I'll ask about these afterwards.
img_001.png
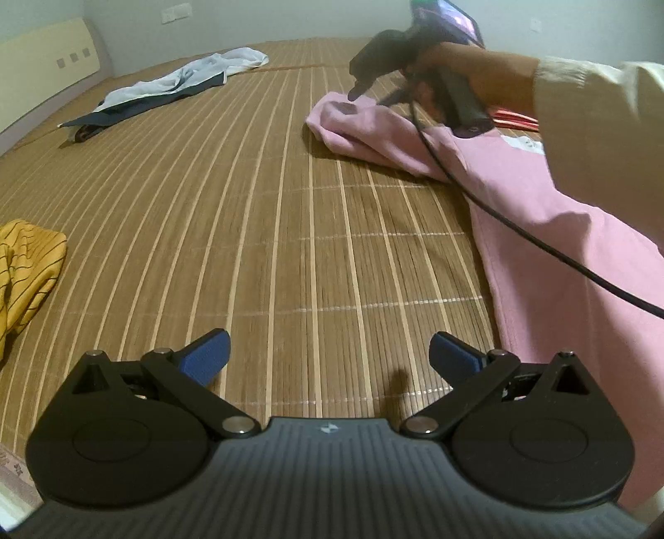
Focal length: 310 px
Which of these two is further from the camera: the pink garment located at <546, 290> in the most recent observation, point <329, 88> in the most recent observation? Point <329, 88> in the most recent observation.
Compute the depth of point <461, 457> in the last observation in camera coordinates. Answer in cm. Roughly 4.7 cm from the viewpoint.
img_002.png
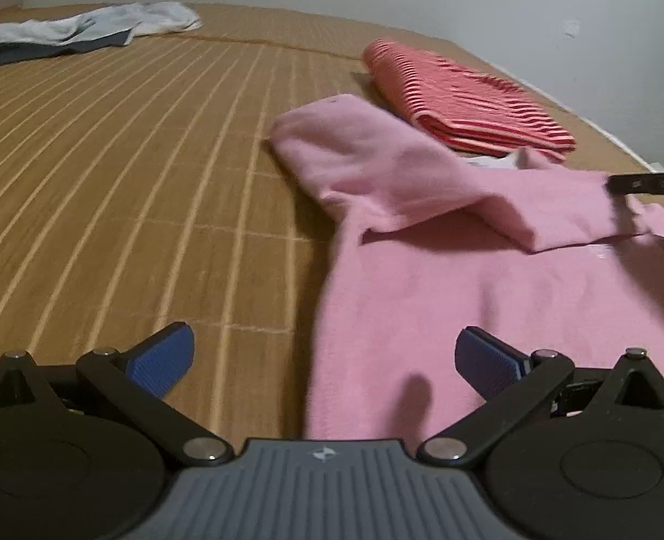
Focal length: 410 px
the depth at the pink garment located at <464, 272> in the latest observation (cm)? Around 22.4 cm.
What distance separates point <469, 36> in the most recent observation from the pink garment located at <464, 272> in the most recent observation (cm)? The distance is about 170.6 cm.
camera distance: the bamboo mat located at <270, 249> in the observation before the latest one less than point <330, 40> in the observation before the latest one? Yes
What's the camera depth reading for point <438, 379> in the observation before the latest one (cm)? It's about 16.7 cm away.
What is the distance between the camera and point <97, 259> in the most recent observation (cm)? Looks like 18.6 cm.
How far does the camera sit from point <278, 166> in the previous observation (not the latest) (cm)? Its depth is about 32.5 cm.
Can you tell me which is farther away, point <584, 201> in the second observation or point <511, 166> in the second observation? Point <511, 166> in the second observation is deeper.
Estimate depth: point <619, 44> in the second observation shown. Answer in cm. Maybe 150.3 cm.
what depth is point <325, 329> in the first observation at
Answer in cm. 19.3 cm from the camera.
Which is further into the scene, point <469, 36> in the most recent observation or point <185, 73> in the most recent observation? Point <469, 36> in the most recent observation is farther.
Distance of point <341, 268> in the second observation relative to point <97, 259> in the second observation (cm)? approx 12.5 cm
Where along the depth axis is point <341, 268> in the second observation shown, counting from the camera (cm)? About 19.0 cm from the camera.
